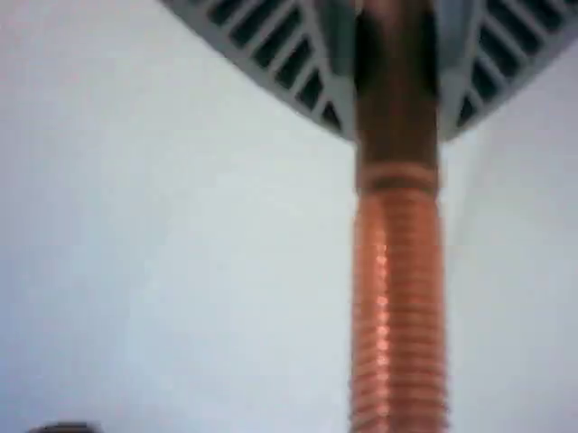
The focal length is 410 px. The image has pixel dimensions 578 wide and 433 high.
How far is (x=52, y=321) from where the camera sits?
0.26m

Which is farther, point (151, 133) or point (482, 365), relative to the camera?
point (482, 365)

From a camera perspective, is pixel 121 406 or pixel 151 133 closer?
pixel 151 133

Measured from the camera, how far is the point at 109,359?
10.88 inches

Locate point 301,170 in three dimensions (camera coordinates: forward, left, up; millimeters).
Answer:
(200, -11, 20)

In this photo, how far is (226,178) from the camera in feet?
0.67

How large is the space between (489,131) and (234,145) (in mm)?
118

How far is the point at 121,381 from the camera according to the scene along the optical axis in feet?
0.94

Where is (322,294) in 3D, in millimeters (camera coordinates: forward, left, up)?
(239, -25, -49)

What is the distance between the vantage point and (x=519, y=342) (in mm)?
258

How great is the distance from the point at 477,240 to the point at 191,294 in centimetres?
16.2

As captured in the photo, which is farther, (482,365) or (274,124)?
(482,365)

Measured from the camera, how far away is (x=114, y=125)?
7.64 inches

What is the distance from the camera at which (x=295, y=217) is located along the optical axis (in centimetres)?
21.3

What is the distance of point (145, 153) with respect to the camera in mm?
200

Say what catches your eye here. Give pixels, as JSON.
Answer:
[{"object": "copper-coloured threaded metal bolt", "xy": [398, 298]}]

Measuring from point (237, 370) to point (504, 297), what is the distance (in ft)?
0.57

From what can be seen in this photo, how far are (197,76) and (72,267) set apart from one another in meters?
0.14
